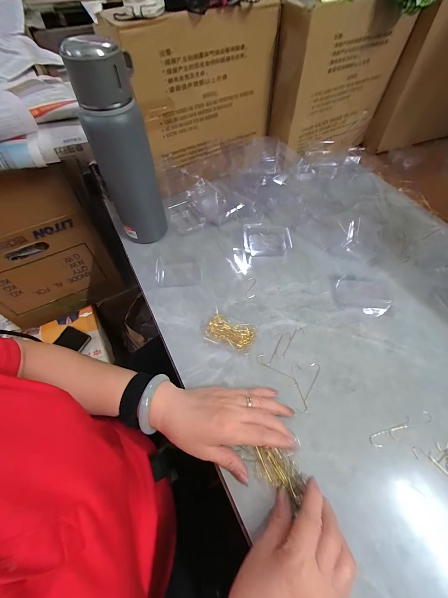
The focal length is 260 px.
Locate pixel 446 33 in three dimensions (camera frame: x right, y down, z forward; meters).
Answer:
(0.444, -0.529, 0.515)

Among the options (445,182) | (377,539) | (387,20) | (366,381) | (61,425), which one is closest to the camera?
(61,425)

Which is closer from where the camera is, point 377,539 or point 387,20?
point 377,539

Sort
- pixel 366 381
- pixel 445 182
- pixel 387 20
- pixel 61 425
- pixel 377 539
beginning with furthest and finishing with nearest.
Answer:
pixel 445 182 > pixel 387 20 > pixel 366 381 > pixel 377 539 > pixel 61 425

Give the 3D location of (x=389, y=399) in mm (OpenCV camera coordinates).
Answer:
(220, 133, 342)

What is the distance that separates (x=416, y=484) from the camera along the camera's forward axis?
0.947ft

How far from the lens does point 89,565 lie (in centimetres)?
19.0

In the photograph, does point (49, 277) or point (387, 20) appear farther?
point (49, 277)

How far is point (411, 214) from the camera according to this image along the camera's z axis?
552mm

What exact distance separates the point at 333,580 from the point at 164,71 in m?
0.67

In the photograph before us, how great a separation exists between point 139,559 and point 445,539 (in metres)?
0.31

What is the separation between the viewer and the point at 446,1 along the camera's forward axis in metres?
0.47

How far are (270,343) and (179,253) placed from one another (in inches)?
9.65

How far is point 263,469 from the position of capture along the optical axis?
11.71 inches

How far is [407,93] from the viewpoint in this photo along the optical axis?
591 mm

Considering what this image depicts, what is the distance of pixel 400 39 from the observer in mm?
517

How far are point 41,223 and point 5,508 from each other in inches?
21.88

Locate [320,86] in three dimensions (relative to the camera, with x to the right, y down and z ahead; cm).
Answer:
(18.9, -41.6, 50.6)

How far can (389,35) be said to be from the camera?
0.50 meters

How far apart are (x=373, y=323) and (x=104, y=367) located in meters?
0.40

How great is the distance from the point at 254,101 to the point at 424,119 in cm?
48.6

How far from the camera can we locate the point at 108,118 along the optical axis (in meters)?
0.33
